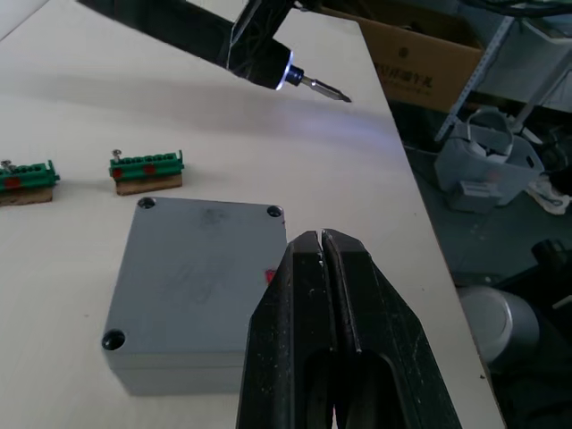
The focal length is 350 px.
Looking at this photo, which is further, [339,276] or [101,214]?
[101,214]

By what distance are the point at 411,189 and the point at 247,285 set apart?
0.644 ft

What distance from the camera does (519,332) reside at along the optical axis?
33.7 cm

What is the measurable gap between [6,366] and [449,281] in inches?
9.93

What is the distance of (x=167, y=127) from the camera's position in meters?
0.29

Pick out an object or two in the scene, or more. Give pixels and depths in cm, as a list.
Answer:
- grey lid [201, 269]: 14.1 cm

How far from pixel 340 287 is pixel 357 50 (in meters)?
0.45

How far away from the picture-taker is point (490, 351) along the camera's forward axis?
33.5cm

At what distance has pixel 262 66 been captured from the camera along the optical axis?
0.26 metres

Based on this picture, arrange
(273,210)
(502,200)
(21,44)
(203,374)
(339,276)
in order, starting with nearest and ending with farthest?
(339,276) < (203,374) < (273,210) < (21,44) < (502,200)

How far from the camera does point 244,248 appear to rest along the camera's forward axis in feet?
0.50

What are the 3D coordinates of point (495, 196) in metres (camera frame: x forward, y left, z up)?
(1.220, -0.731, 0.059)

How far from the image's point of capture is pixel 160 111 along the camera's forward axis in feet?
0.98

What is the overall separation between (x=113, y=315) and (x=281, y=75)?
208 mm

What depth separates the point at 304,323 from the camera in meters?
0.06

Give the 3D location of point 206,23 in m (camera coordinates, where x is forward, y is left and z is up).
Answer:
(0.244, 0.056, 0.132)

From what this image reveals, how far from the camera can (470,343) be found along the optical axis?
0.21m
